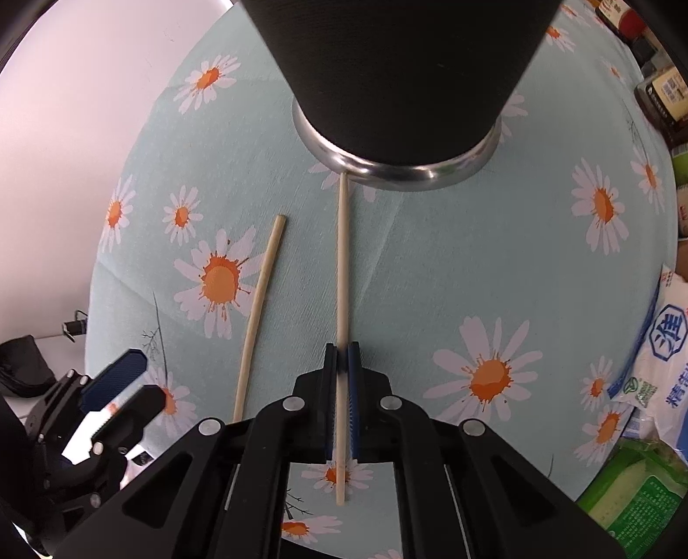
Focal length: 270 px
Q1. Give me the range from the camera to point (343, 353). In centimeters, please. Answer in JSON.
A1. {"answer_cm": 12.9}

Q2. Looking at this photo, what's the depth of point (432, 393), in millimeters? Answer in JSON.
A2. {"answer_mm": 123}

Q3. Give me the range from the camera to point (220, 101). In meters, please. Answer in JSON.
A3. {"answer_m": 0.143}

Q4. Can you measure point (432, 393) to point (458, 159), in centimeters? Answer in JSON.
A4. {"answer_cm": 11.7}

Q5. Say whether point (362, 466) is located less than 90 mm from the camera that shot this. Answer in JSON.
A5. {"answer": false}

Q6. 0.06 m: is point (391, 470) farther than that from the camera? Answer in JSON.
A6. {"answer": true}

